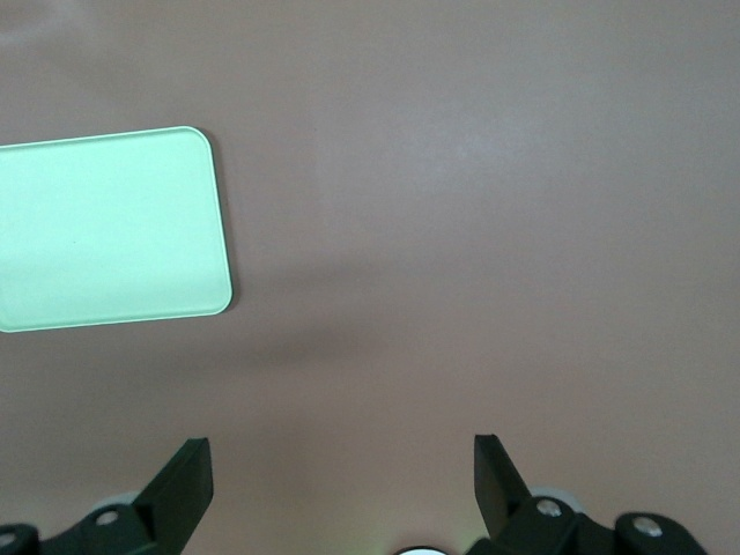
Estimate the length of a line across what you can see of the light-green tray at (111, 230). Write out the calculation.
Actual span ≈ 26.5 cm
Opposite edges: (101, 137), (116, 321)
Span in the image = √((116 − 101)² + (321 − 137)²) = 185 px
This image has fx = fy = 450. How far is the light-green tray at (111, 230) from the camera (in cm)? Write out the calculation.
Distance from the camera = focal length × actual span ÷ span in the image = 450 × 26.5 ÷ 185 = 64.5 cm
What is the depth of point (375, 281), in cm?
64.3
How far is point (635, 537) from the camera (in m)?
0.092
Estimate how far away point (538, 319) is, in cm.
64.4
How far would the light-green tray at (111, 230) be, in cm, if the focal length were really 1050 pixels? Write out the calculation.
Distance from the camera = focal length × actual span ÷ span in the image = 1050 × 26.5 ÷ 185 = 150.4 cm
